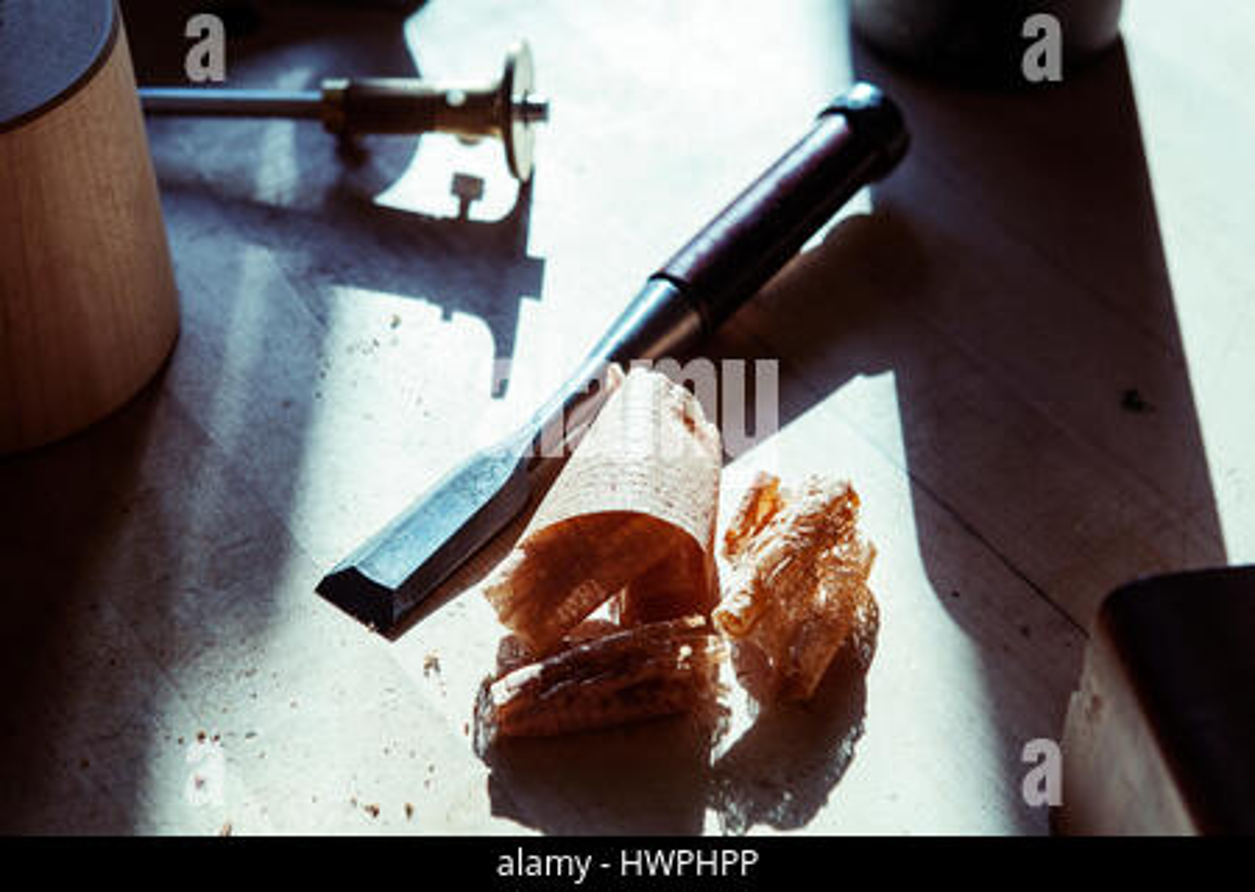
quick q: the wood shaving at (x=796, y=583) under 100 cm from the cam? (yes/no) yes
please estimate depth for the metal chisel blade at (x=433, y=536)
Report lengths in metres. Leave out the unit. 0.526
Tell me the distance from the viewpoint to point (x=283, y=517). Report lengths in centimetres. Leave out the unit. 54.3
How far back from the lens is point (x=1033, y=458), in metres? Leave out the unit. 0.561
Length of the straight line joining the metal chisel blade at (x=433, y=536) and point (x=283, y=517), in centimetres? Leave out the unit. 4.1
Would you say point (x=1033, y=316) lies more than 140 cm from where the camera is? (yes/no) no
